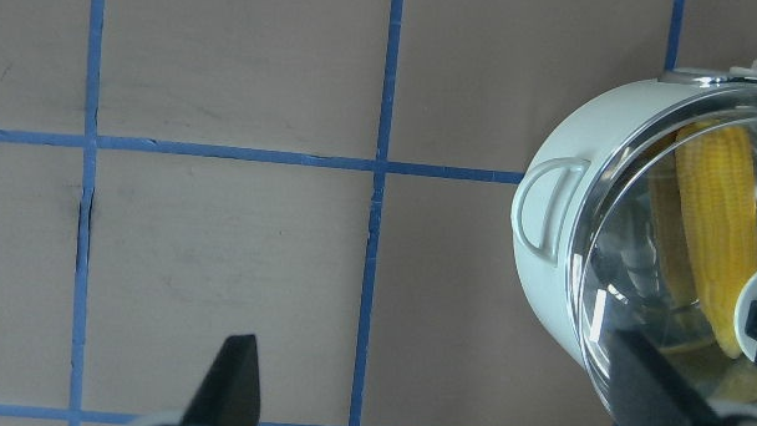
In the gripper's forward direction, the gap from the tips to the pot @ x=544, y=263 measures 225 mm.
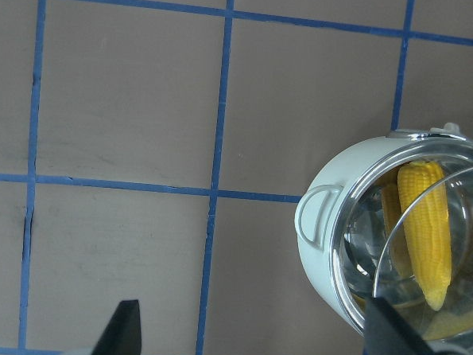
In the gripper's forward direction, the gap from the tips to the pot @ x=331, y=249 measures 211 mm.
